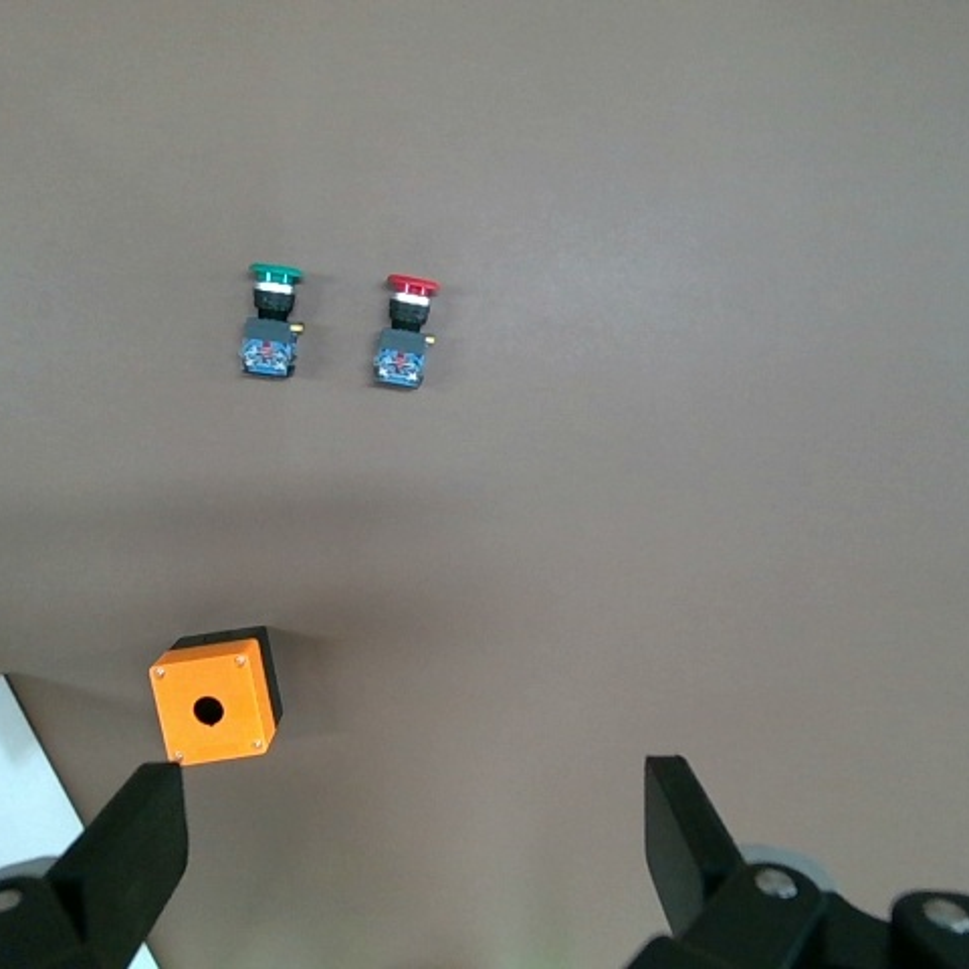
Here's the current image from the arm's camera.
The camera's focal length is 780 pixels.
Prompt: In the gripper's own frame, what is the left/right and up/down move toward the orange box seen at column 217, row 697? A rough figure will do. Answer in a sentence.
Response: To line the gripper up with the orange box seen at column 217, row 697 in its own frame, it should move 0.17 m to the left and 0.14 m down.

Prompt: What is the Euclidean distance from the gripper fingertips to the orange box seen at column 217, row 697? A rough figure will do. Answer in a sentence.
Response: Measured from the fingertips, the orange box is 0.45 m away.

